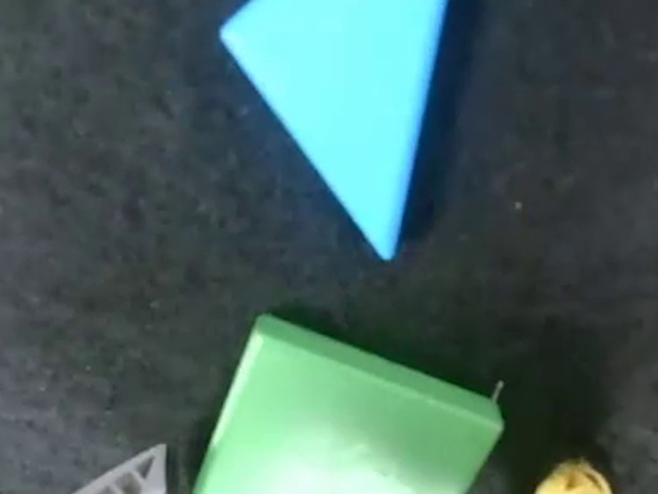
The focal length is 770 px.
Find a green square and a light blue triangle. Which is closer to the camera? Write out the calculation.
Green square: at (346, 484), depth ≈ 11.8 cm
Light blue triangle: at (355, 71), depth ≈ 9.5 cm
Depths: 9.5 < 11.8
Closer: light blue triangle
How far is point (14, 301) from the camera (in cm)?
12.4
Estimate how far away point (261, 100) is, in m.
0.10
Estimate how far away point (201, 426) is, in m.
0.12
